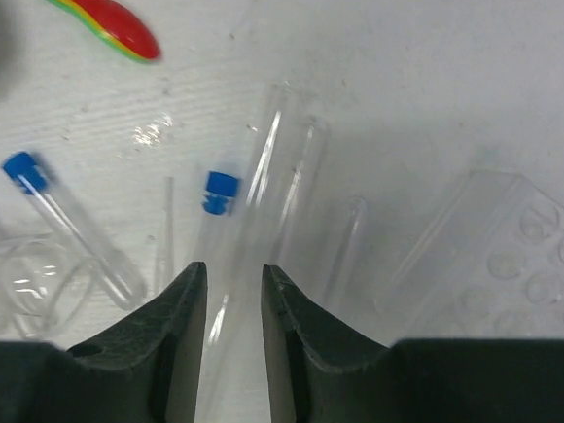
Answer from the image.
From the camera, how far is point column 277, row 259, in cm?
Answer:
approx. 19.4 centimeters
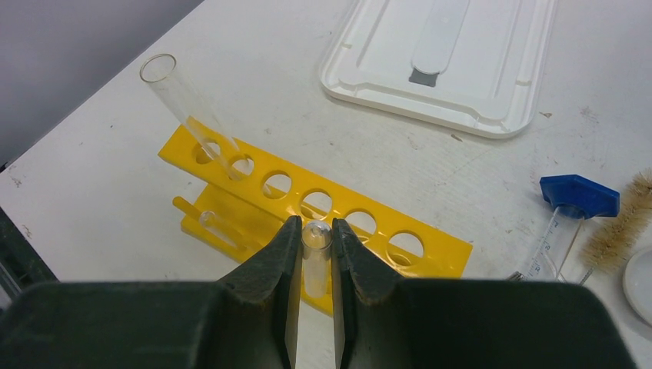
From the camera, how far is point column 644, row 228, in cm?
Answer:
approx. 26.3 centimeters
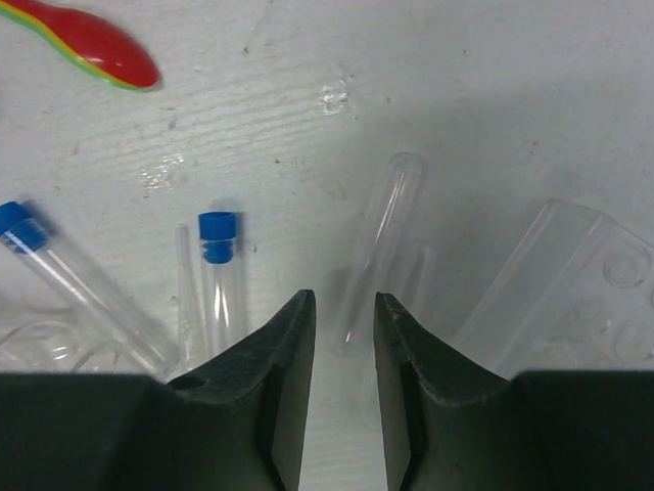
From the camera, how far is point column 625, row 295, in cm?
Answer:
approx. 16.4 centimeters
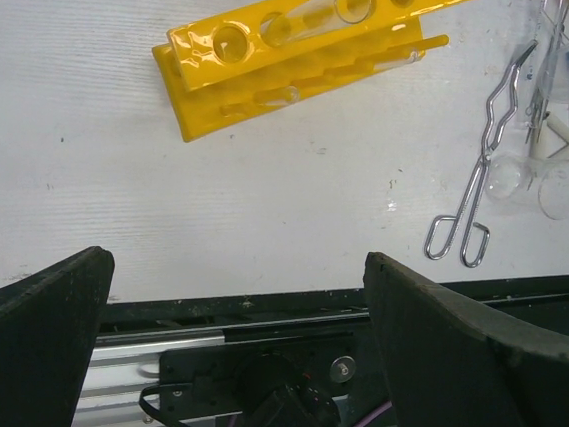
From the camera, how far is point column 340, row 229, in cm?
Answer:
approx. 43.0 centimeters
